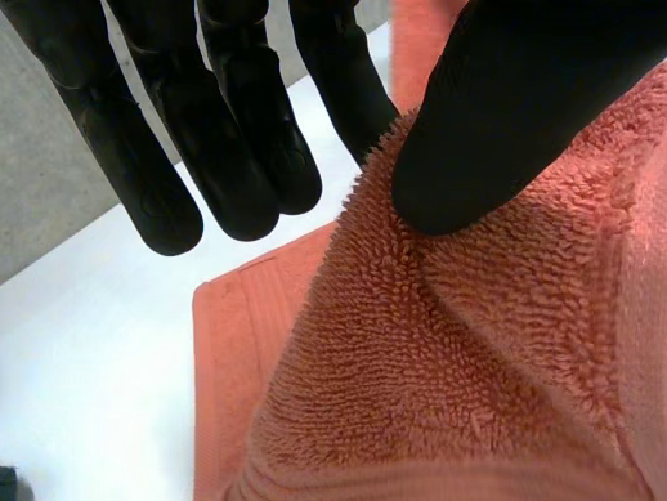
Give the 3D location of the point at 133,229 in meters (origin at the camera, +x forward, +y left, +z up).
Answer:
(0.585, 0.237, 0.024)

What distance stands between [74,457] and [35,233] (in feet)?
1.455

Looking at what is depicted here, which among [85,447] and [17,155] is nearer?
[85,447]

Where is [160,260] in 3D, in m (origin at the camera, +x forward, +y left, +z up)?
(0.483, 0.168, -0.010)

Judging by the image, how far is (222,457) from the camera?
0.252 meters

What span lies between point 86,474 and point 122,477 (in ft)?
0.095

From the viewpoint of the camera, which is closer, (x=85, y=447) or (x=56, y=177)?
(x=85, y=447)

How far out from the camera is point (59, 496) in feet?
0.911

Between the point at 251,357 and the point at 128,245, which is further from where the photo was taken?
the point at 128,245

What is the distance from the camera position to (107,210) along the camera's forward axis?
2.286 ft

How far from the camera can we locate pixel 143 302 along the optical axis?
16.82 inches

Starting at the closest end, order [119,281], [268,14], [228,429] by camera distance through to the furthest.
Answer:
[228,429], [119,281], [268,14]

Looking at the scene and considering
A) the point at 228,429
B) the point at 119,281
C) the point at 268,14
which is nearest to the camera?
the point at 228,429

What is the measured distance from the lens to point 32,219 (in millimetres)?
639

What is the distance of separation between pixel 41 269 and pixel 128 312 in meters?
0.262

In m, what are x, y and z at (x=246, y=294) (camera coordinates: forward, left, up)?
(0.362, 0.063, -0.031)

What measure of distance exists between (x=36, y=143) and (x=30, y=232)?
11.6 centimetres

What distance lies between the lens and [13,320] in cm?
51.2

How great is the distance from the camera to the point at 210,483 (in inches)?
9.49

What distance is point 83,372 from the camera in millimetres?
372

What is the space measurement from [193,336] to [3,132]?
0.451m

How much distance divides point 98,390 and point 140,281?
136 millimetres

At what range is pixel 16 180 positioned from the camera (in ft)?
2.022
